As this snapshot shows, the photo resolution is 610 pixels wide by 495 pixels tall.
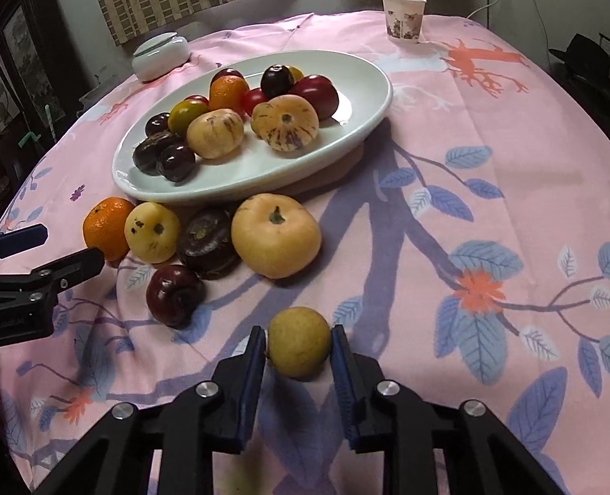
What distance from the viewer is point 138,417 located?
0.197 ft

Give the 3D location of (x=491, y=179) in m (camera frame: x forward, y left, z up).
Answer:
(0.165, -0.127, 0.048)

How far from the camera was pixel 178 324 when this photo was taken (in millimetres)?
145

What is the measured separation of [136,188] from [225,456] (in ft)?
0.65

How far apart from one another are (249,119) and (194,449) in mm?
253

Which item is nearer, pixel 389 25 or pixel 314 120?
pixel 314 120

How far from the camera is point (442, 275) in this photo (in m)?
0.14

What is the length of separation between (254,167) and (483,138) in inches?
7.26

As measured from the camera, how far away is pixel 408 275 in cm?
13.9

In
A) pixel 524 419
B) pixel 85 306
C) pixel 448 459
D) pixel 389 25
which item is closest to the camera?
pixel 448 459

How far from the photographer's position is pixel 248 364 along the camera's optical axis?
0.292 feet

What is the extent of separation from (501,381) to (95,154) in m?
0.48

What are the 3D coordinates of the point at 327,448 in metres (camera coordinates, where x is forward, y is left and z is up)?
(0.098, -0.010, -0.082)

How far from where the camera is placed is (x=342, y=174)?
0.19 metres

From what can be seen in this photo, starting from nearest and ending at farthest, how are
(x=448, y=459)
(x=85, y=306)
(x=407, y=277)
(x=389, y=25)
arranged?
(x=448, y=459) < (x=407, y=277) < (x=85, y=306) < (x=389, y=25)

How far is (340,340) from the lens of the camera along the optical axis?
10.4 cm

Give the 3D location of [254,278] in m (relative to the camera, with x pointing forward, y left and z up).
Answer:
(0.155, 0.028, -0.017)

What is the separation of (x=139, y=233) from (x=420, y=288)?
15.9cm

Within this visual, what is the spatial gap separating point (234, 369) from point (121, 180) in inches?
7.20

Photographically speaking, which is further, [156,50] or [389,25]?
[156,50]

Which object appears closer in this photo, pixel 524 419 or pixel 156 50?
pixel 524 419

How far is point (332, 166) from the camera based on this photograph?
19.4cm

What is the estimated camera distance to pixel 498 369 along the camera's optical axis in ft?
0.32
